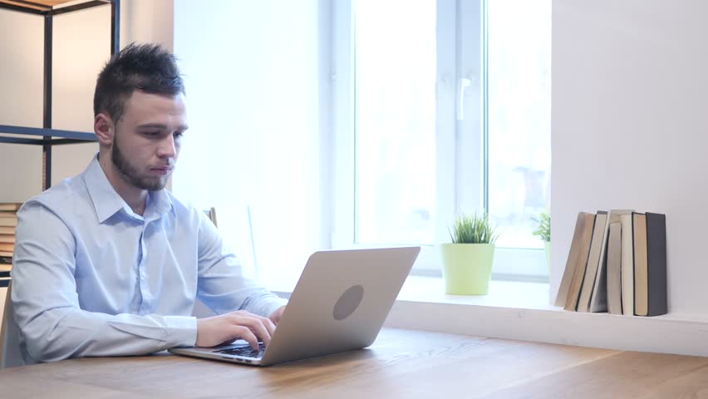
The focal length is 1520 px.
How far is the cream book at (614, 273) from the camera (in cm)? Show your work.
Endpoints: (613, 221), (614, 314)
Actual span ≈ 18.7 cm
Span in the image = √((614 − 613)² + (314 − 221)²) = 93 px
Distance from the camera = focal length × actual span / span in the image = 1520 × 18.7 / 93 = 305.6 cm
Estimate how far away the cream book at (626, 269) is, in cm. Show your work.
Endpoints: (626, 211), (628, 315)
Actual span ≈ 20.8 cm
Span in the image = √((628 − 626)² + (315 − 211)²) = 104 px
Distance from the camera = focal length × actual span / span in the image = 1520 × 20.8 / 104 = 304.0 cm
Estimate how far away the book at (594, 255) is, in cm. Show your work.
Endpoints: (598, 211), (594, 311)
Actual span ≈ 20.3 cm
Span in the image = √((598 − 594)² + (311 − 211)²) = 100 px
Distance from the camera = focal length × actual span / span in the image = 1520 × 20.3 / 100 = 308.6 cm
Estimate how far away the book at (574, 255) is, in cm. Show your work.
Endpoints: (590, 213), (563, 308)
Actual span ≈ 20.3 cm
Span in the image = √((590 − 563)² + (308 − 213)²) = 99 px
Distance from the camera = focal length × actual span / span in the image = 1520 × 20.3 / 99 = 311.7 cm
